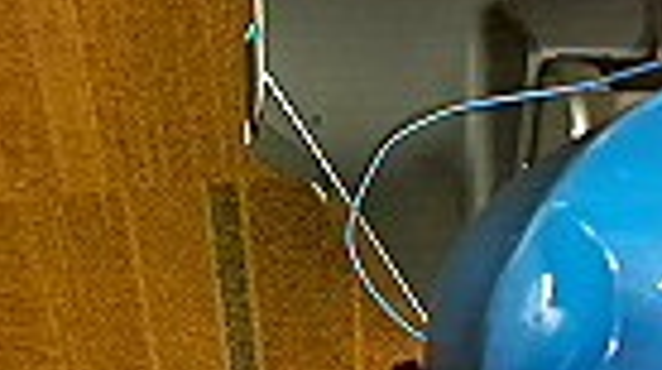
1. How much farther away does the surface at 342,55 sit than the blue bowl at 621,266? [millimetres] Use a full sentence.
Relative to the blue bowl at 621,266, the surface at 342,55 is further back by 220 mm.
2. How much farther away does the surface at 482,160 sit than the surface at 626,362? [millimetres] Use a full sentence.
Relative to the surface at 626,362, the surface at 482,160 is further back by 228 mm.
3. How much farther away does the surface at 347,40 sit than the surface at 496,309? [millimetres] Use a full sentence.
Relative to the surface at 496,309, the surface at 347,40 is further back by 291 mm.
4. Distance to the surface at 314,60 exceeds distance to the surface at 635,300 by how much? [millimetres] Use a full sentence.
Compared with the surface at 635,300, the surface at 314,60 is farther from the lens by 218 mm.
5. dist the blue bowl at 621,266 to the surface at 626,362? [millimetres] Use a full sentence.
Measured in 3D, the distance from the blue bowl at 621,266 to the surface at 626,362 is 38 mm.
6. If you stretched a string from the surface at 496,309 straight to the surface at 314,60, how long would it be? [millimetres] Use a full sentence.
A string stretched from the surface at 496,309 to the surface at 314,60 would measure 325 mm.
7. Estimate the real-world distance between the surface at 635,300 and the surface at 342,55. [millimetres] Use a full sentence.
Measured point to point, the surface at 635,300 and the surface at 342,55 are 298 mm apart.
